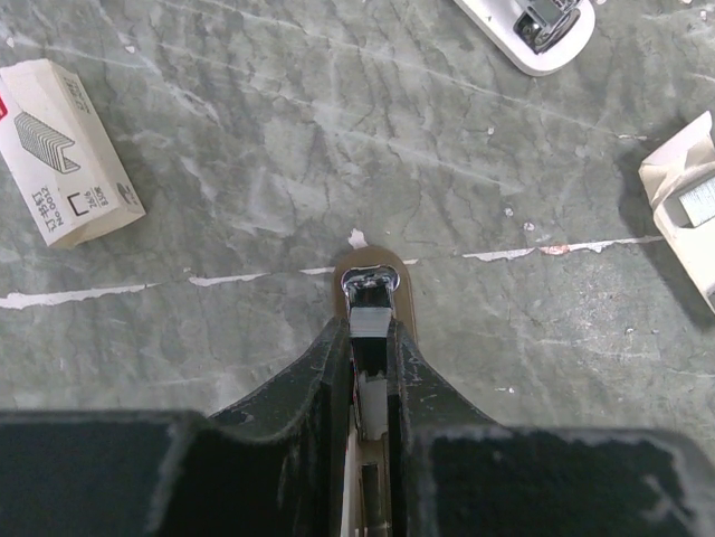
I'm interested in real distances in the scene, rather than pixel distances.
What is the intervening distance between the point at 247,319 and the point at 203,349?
2.0 cm

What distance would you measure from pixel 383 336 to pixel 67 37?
154mm

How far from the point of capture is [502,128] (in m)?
0.166

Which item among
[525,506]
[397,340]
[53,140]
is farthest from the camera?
[53,140]

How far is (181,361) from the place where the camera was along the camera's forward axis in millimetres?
181

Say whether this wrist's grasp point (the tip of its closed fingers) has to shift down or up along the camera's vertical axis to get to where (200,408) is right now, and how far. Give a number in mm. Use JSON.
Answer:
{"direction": "down", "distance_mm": 33}

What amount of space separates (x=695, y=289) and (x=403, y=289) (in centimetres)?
10.5

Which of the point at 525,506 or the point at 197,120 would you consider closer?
the point at 525,506

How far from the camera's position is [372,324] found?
14.5cm

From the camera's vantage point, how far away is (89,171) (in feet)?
0.523

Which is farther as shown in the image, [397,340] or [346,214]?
[346,214]

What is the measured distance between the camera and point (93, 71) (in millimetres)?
177

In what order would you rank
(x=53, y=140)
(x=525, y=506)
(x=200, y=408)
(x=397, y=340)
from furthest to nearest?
(x=200, y=408) → (x=53, y=140) → (x=397, y=340) → (x=525, y=506)

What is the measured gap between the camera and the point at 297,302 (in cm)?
17.6

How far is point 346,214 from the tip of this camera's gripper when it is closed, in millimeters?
45

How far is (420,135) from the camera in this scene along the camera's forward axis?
169 millimetres

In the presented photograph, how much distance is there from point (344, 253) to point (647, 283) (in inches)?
4.29

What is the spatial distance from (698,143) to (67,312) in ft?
0.755

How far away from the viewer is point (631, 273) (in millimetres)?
165

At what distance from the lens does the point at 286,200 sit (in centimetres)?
17.4

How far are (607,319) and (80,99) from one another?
19.9 cm

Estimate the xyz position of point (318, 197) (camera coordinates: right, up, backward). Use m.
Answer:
(-0.013, 0.025, -0.173)

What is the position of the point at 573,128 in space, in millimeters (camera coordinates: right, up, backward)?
(76, 49, -164)

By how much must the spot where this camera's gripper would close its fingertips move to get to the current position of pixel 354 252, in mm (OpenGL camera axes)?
(-5, 24, -22)

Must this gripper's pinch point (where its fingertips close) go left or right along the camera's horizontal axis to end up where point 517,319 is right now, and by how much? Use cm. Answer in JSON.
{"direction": "right", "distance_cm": 5.3}

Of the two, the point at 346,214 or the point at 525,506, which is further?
the point at 346,214

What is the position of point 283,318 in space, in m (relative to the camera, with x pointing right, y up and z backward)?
(-0.026, -0.018, -0.176)
